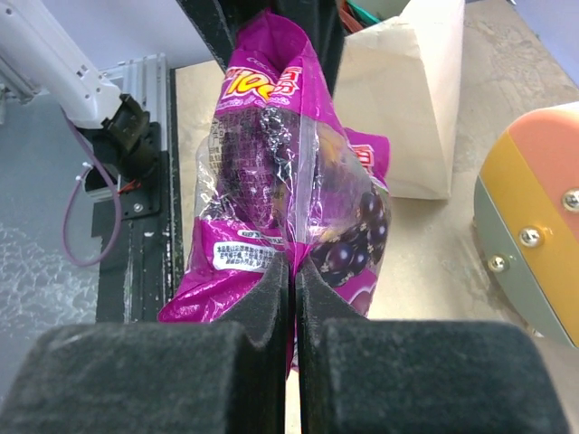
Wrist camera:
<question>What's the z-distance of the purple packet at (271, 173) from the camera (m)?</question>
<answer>About 0.136 m.</answer>
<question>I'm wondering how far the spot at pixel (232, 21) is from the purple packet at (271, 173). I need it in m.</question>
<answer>About 0.089 m.</answer>
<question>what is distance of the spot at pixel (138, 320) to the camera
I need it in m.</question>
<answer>About 0.498 m.</answer>
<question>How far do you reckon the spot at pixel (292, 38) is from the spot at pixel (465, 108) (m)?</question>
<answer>About 0.555 m.</answer>
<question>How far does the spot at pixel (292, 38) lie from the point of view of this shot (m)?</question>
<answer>About 0.156 m.</answer>
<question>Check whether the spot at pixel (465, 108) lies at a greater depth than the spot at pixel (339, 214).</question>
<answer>Yes.</answer>
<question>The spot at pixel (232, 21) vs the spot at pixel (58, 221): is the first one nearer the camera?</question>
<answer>Yes.</answer>
